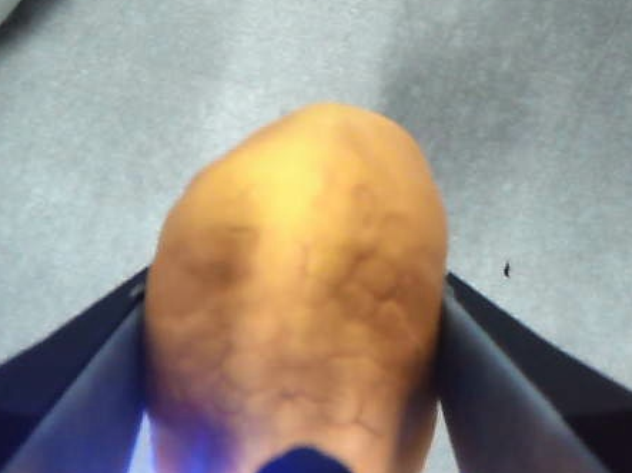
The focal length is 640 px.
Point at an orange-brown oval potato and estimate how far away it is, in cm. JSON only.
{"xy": [293, 289], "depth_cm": 9.1}
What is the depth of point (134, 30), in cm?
27.8
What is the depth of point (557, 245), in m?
0.258
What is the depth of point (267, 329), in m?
0.089
